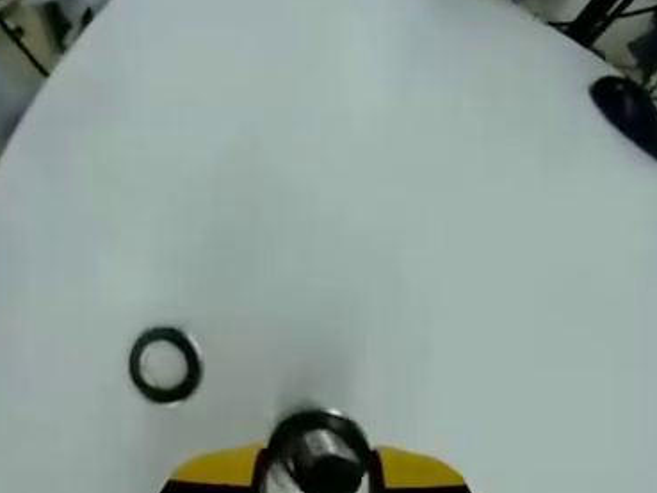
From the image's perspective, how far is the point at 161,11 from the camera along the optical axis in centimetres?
21.9

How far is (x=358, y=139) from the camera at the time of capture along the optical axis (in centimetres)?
20.1

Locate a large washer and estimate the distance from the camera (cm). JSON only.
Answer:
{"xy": [139, 365], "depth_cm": 15.1}

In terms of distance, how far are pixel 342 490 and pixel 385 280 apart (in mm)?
105

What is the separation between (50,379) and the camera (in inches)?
5.54

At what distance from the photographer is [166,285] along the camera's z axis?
6.47 inches

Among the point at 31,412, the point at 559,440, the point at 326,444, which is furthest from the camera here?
the point at 559,440

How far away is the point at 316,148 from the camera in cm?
19.6

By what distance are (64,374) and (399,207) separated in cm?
19.1

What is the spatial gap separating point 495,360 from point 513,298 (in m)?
0.04

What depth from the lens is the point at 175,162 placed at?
0.18 m

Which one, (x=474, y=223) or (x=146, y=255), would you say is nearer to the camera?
(x=146, y=255)

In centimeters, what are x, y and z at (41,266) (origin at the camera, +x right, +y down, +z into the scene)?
(-15.1, 0.7, 15.7)

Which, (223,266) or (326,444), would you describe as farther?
(223,266)

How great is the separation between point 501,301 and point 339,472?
132 millimetres

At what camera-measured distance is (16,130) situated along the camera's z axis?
7.00 inches

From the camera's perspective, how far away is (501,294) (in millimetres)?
186

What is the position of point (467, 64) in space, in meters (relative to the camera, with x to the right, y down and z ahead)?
(0.100, -0.132, 0.235)
